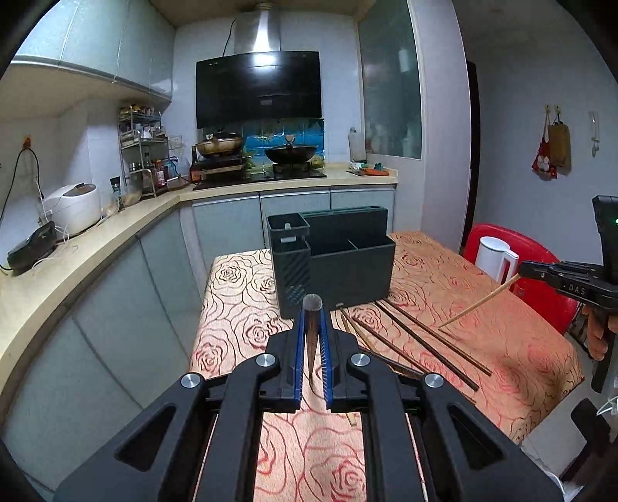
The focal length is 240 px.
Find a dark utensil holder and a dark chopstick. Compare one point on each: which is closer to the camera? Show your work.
Dark utensil holder: pixel (338, 255), depth ≈ 36.8 cm
Dark chopstick: pixel (436, 354), depth ≈ 29.6 cm
Depths: 29.6 < 36.8
Answer: dark chopstick
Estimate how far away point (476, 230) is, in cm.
86.6
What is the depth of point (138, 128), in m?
0.953
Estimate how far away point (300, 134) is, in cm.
155.3
